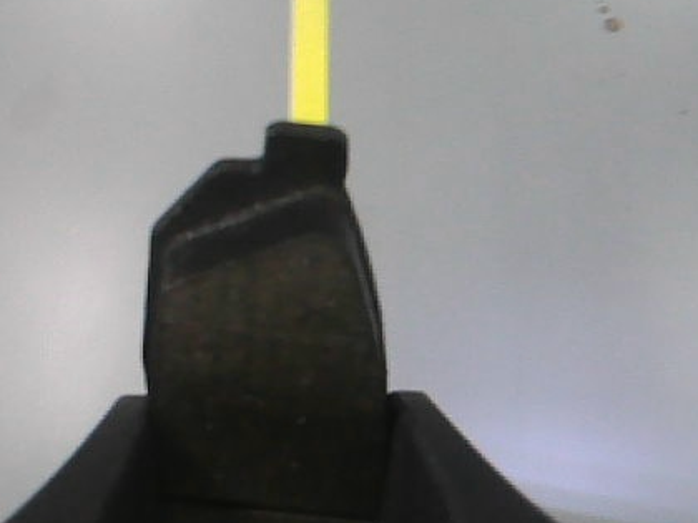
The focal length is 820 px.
(1) What's the distance to the point at <4, 2> from the camera position? I need it in cm.
Solution: 121.5 cm, roughly.
(2) Find the distance between the point at <5, 258> and the camera. I need it in cm.
Solution: It's about 109.3 cm away.
(3) please estimate depth for the point at <4, 67>
I need it in cm.
Solution: Roughly 118.2 cm from the viewpoint.
(4) What is the distance between the camera and the point at <24, 407>? I need it in cm.
Solution: It's about 103.6 cm away.
(5) Depth to the point at <494, 349>, please. I need it in cm.
Solution: Somewhere near 111.5 cm.
(6) Which is further off, the point at <210, 425> or the point at <642, 107>?
Solution: My answer is the point at <642, 107>.
(7) For the log: distance between the point at <4, 67> and the point at <4, 2>? I need it in cm.
Solution: 11.5 cm
